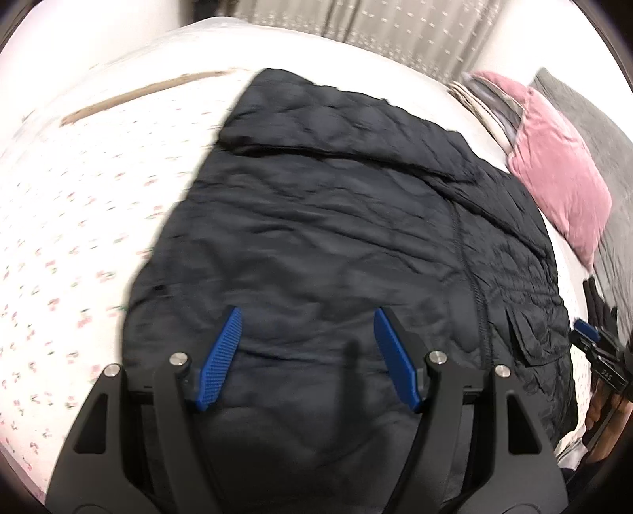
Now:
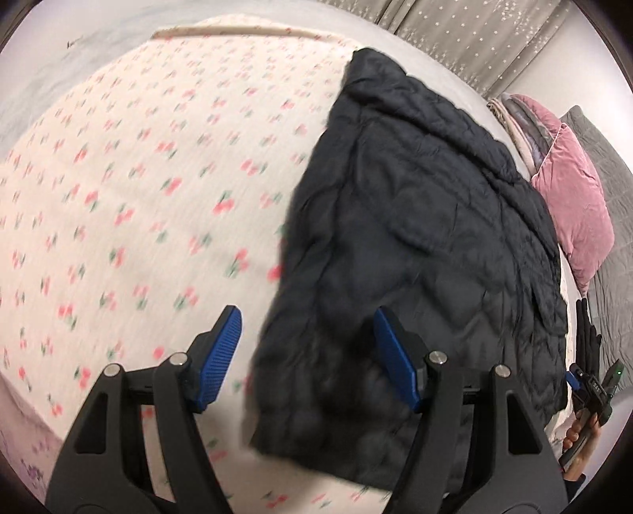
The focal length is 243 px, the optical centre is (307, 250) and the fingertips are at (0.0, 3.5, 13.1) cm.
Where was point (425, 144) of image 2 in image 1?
[314, 177]
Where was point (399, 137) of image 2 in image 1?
[269, 181]
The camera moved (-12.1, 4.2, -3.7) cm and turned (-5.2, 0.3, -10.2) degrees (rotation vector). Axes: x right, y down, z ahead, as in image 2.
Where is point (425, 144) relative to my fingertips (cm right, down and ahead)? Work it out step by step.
Same point in image 1: (314, 177)
Lens distortion: too large to triangulate
Depth ≈ 24.2 cm
Right of the camera ≈ 13.9 cm
Down from the camera ≈ -12.4 cm
Offset = (right, down, depth) - fingertips = (13.9, -12.4, 24.2) - (0.0, 3.5, 13.1) = (13.9, -15.9, 11.1) cm
Is that point where the fingertips would close? no
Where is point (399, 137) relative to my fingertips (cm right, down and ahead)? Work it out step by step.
Same point in image 1: (269, 181)
Lens distortion: too large to triangulate
Depth ≈ 23.2 cm
Right of the camera ≈ 10.1 cm
Down from the camera ≈ -12.4 cm
Offset = (right, down, depth) - fingertips = (10.1, -12.4, 23.2) - (0.0, 3.5, 13.1) = (10.1, -15.9, 10.1) cm
Is that point where the fingertips would close? no
